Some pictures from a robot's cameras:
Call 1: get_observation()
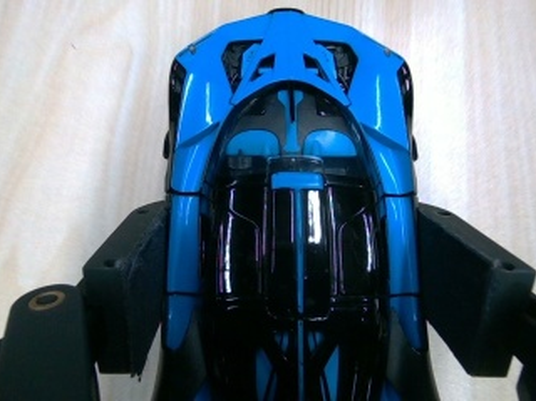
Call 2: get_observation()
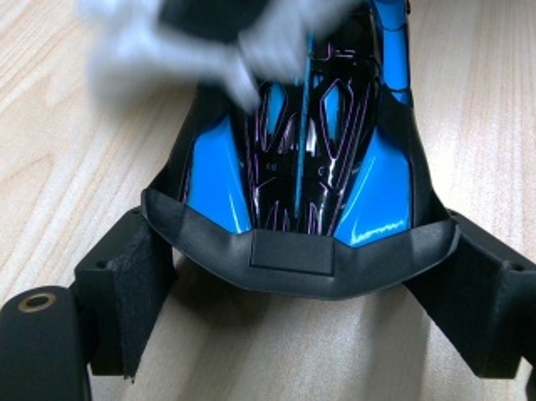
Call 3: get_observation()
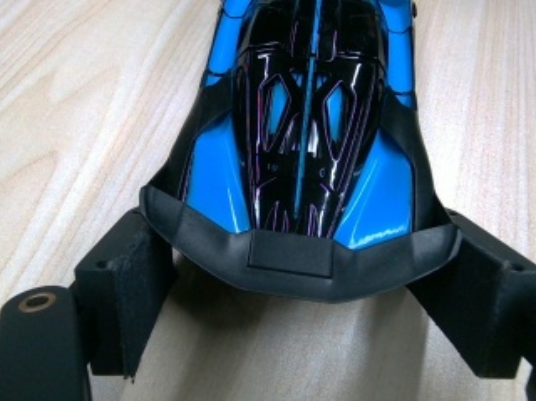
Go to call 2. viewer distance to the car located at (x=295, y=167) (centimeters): 7.7
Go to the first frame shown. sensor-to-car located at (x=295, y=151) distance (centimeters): 8.2
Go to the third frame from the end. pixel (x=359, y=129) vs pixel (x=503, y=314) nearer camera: pixel (x=503, y=314)
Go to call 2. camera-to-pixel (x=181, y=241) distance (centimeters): 7.0
